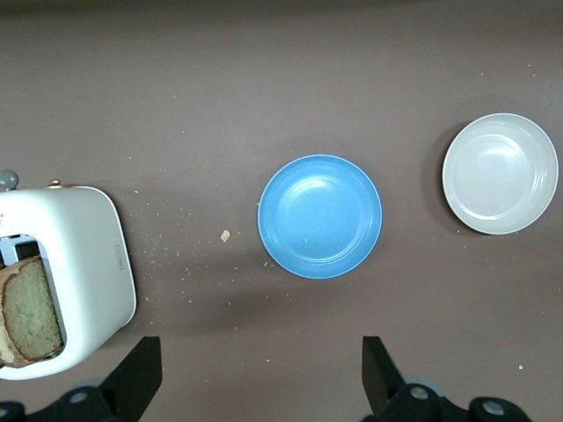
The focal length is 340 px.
<question>Relative to the toaster, is steering to the right a move away from or toward it?</question>
<answer>away from</answer>
<question>If this photo were mirrored left to right, would the toaster end up on the right half?</question>
<answer>yes</answer>
